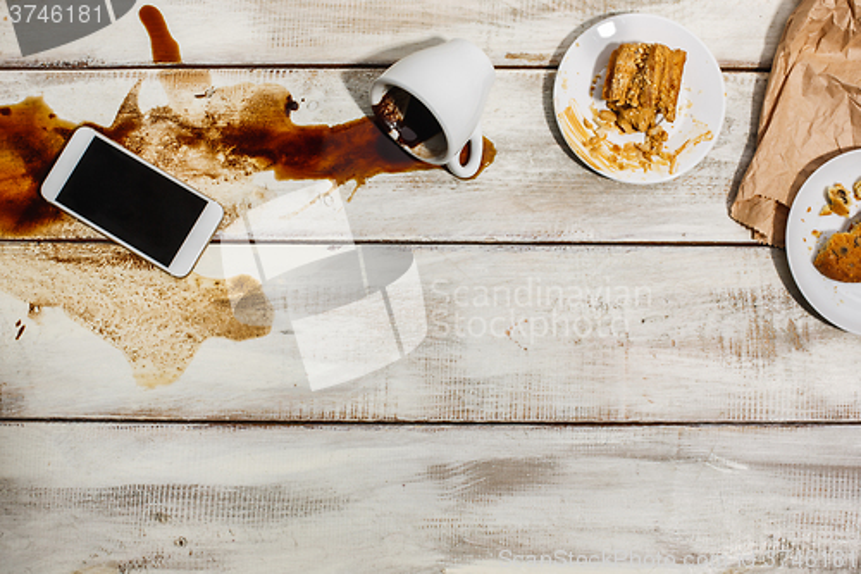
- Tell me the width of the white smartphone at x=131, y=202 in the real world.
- 2.8 inches.
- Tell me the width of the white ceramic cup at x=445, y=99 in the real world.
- 3.3 inches.
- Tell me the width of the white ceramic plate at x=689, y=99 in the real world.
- 5.6 inches.
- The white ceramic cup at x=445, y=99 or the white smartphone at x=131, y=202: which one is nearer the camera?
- The white ceramic cup.
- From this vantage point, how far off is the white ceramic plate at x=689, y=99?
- 19.7 inches.
